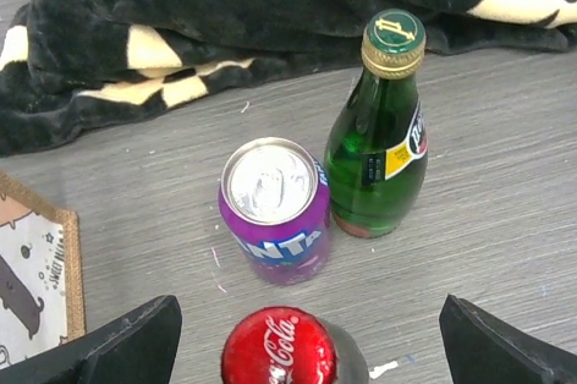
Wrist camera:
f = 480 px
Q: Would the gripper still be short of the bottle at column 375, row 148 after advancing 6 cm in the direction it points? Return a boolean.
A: true
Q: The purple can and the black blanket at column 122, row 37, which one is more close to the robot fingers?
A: purple can
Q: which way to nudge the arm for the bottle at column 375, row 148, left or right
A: right
